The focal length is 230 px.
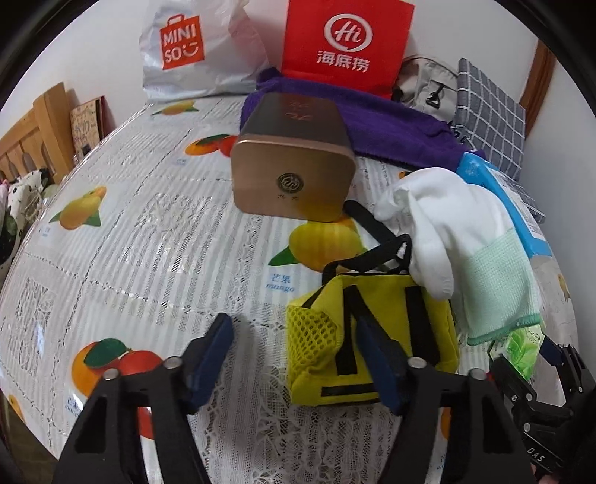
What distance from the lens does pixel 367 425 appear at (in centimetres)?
9.8

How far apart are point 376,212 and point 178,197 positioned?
168 mm

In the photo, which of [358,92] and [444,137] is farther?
[358,92]

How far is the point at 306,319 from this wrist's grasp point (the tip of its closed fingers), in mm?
26

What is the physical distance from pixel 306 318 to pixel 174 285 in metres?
0.085

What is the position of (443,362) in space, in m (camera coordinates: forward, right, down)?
(0.102, 0.087, 0.060)

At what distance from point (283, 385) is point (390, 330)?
0.067m

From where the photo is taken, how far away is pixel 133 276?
0.128 metres

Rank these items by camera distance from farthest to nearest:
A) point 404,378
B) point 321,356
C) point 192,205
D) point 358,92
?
point 358,92 → point 192,205 → point 321,356 → point 404,378

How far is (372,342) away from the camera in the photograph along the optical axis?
89 millimetres

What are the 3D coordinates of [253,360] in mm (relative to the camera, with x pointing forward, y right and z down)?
(113, -22, 55)

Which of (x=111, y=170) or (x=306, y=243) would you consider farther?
(x=111, y=170)

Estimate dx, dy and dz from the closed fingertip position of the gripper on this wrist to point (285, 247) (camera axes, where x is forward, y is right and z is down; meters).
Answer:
(0.027, -0.006, -0.043)

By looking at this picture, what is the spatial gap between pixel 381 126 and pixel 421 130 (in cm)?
11.4

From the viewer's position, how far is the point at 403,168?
0.808 ft

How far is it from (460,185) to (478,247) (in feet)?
0.135

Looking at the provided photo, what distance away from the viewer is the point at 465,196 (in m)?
0.111

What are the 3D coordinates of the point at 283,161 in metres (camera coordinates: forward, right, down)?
(0.133, -0.007, -0.061)

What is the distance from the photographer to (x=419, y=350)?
0.111 meters

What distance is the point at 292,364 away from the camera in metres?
0.098

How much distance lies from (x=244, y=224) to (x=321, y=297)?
3.32 inches

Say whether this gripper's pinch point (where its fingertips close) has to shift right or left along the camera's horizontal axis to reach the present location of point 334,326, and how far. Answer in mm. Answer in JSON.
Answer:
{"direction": "right", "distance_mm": 19}

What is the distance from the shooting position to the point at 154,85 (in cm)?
27.9

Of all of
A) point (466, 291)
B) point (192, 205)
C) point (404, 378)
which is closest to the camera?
point (404, 378)

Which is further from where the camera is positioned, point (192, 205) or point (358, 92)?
point (358, 92)

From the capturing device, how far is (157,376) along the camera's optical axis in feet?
0.209

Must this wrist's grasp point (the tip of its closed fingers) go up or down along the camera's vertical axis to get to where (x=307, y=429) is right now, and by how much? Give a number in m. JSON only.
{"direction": "down", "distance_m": 0.054}
